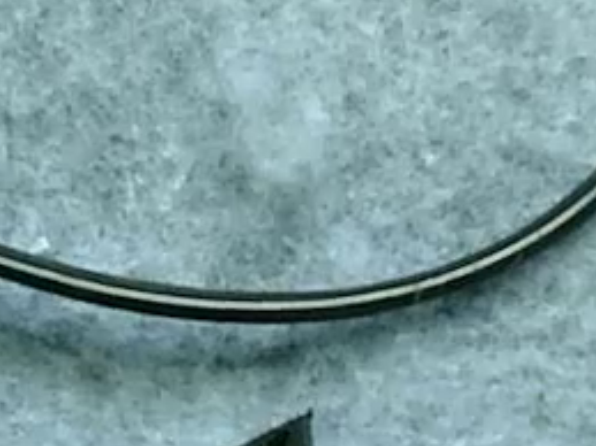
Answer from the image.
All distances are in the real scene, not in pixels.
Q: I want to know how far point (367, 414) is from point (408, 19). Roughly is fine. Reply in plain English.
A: Best guess: 5cm.
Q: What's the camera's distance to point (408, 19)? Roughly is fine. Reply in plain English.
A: Depth: 12cm.
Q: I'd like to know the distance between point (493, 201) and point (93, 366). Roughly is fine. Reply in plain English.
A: Just about 5cm.
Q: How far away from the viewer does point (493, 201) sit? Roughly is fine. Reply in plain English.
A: Around 12cm.
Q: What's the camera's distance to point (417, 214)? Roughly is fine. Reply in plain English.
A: Point (417, 214) sits about 12cm away.
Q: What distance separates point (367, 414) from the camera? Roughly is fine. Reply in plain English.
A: Approximately 12cm.
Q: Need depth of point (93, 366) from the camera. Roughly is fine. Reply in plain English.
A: 12cm or so.
